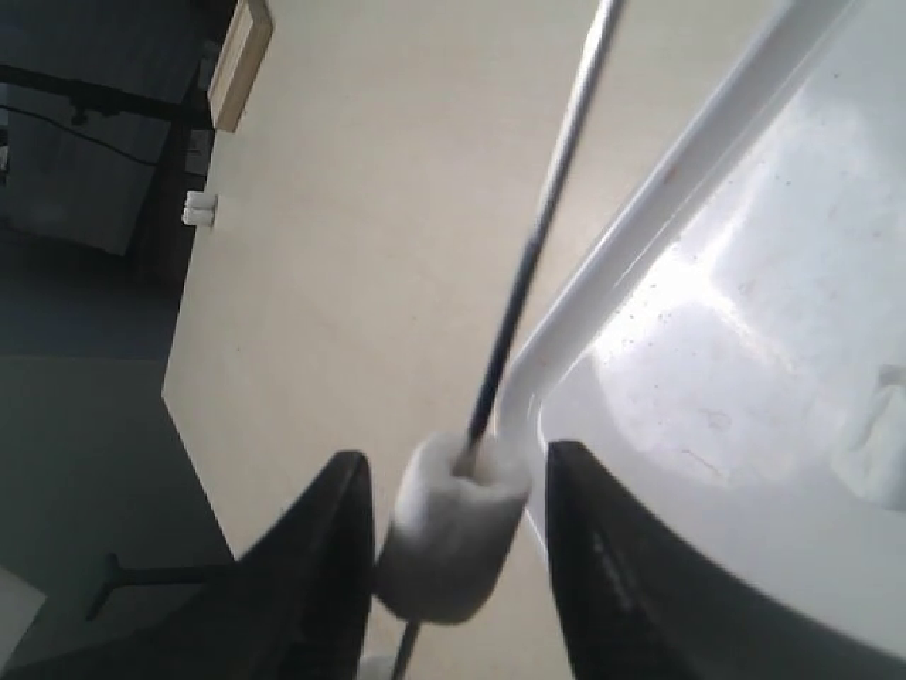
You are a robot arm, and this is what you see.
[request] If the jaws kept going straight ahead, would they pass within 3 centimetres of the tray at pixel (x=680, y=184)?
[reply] no
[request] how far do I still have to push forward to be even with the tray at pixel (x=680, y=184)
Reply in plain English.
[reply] Looking down the gripper's axis, the fingertips are behind the tray at pixel (x=680, y=184) by 12.2 centimetres.
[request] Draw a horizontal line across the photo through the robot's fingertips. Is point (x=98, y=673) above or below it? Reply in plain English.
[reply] Point (x=98, y=673) appears below the robot's fingertips in the photo.
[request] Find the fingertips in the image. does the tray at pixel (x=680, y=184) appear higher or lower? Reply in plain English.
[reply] The tray at pixel (x=680, y=184) is higher in the image.
